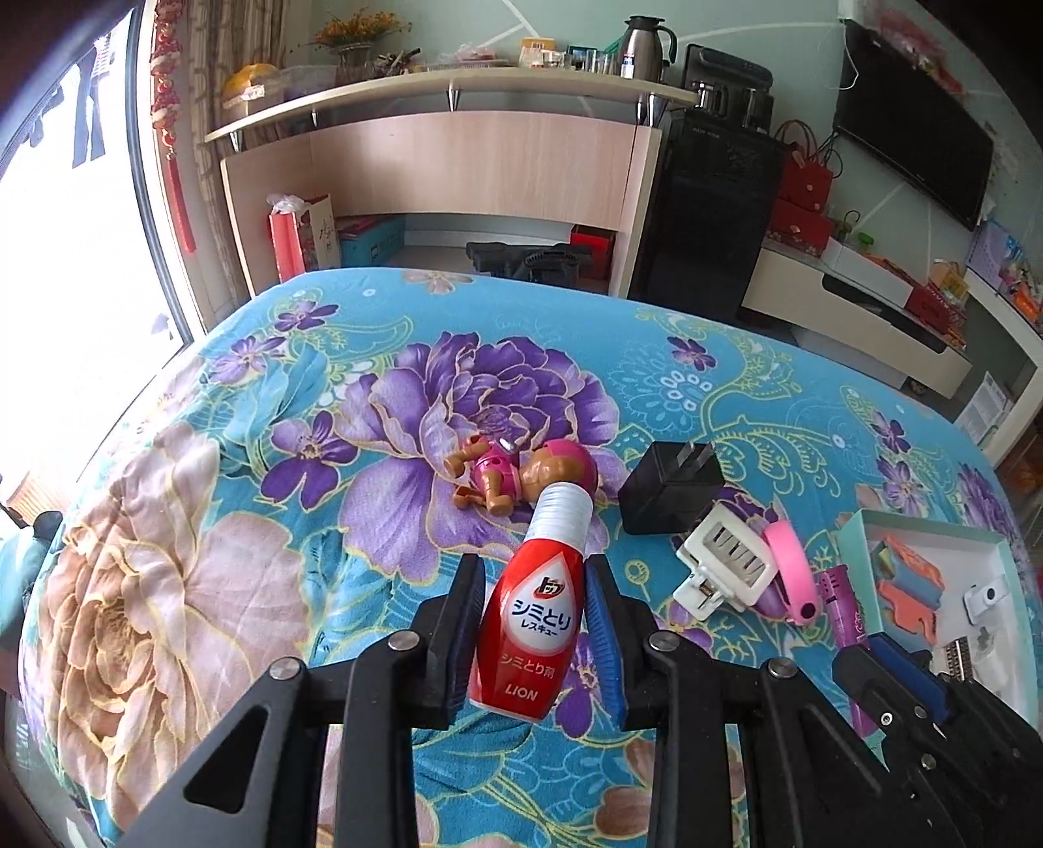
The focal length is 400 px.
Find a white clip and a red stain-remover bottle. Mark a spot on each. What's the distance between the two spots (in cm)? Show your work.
White clip: at (733, 566), depth ≈ 18.2 cm
Red stain-remover bottle: at (530, 622), depth ≈ 10.2 cm
Difference in the image plane ≈ 10.5 cm
Depth difference = 18.2 - 10.2 = 8.0 cm
Straight-line distance = √(difference in the image plane² + depth difference²) = √(10.5² + 8.0²) = 13.2 cm
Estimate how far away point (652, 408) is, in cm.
27.8
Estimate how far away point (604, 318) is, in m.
0.349
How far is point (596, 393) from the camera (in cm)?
28.6
